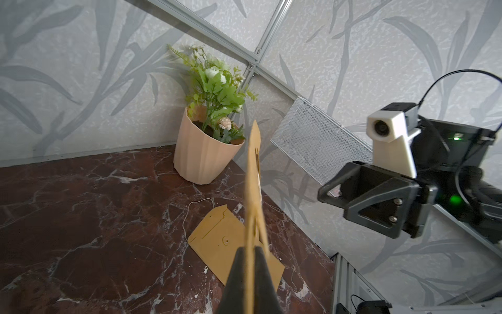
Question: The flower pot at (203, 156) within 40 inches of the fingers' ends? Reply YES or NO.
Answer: YES.

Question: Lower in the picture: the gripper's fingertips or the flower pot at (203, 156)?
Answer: The gripper's fingertips.

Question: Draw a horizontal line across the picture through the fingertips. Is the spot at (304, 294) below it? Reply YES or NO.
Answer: YES.

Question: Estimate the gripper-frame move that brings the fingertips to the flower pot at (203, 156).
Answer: 5.3 inches left, 5.5 inches down, 15.2 inches forward.

